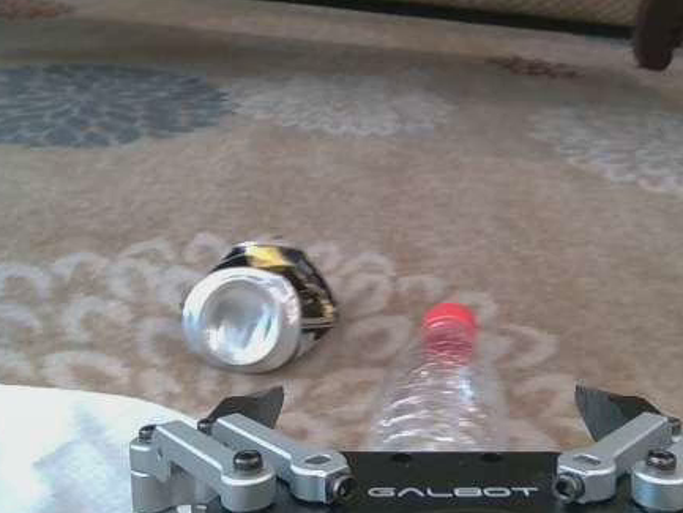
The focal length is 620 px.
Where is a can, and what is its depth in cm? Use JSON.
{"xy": [253, 316], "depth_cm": 34.7}
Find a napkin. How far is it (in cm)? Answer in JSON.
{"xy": [16, 490], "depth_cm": 24.1}
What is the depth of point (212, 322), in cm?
34.6
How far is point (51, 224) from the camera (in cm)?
48.7
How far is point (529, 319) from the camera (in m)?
0.438
